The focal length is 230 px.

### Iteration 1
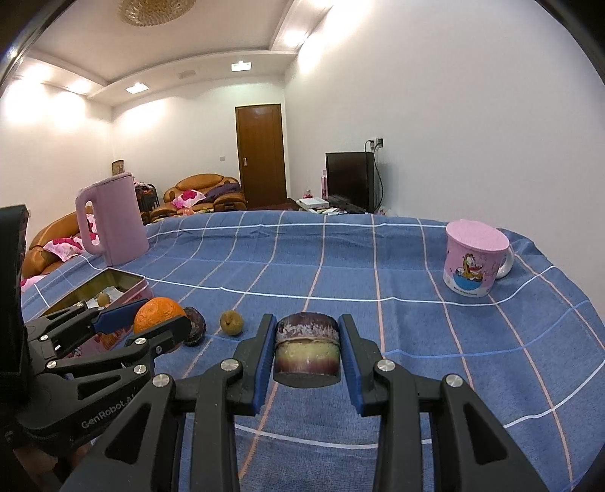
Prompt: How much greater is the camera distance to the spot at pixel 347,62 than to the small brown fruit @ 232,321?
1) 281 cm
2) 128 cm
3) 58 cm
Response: 2

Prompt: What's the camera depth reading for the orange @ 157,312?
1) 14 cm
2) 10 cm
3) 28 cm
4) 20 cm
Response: 1


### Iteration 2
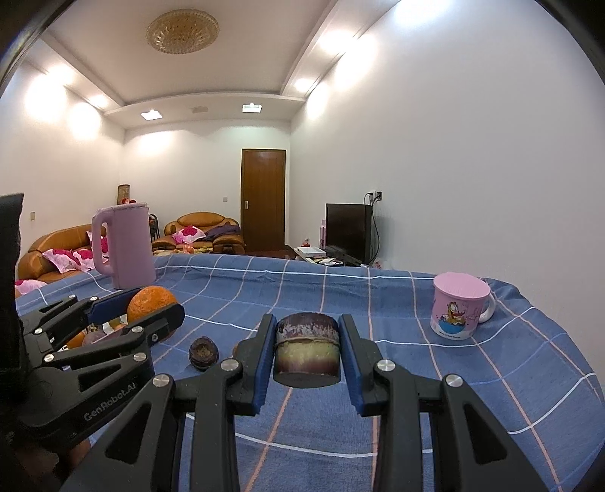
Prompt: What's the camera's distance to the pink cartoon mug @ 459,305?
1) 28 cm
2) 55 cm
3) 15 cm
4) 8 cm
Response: 1

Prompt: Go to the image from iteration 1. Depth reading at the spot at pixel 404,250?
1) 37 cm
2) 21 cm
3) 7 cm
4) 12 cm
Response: 1

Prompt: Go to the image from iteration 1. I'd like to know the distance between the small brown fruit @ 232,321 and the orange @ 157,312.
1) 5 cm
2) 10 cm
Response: 2


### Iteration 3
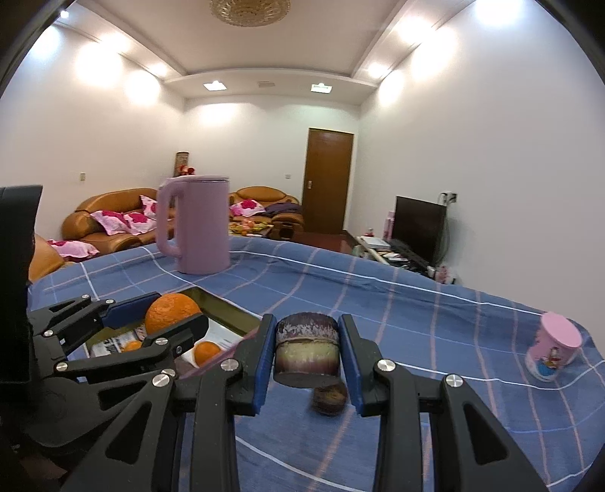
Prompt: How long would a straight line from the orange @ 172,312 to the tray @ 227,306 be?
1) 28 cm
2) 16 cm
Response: 2

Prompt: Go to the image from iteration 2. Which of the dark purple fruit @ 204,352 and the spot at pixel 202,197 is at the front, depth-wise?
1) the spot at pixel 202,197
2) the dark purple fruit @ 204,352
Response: 2

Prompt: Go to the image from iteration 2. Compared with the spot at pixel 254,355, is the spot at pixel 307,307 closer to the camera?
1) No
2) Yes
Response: 1

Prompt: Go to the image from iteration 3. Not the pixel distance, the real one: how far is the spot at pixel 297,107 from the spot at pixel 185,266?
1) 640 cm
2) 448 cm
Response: 2

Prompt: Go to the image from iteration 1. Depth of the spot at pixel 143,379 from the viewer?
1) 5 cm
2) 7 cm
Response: 2

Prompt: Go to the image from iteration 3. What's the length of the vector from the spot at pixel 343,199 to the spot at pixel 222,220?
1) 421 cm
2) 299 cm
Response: 1

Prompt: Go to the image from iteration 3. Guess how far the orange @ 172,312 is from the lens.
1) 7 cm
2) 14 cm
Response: 2

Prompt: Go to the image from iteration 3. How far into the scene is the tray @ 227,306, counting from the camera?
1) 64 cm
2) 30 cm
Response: 2

